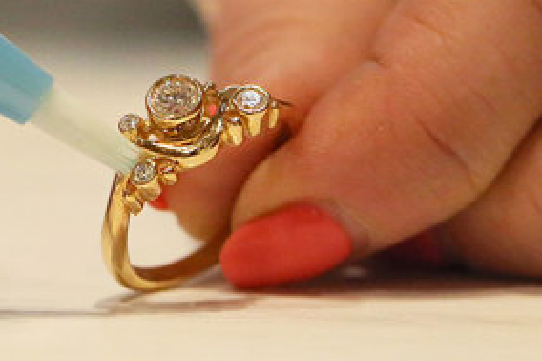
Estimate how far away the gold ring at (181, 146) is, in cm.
31.7
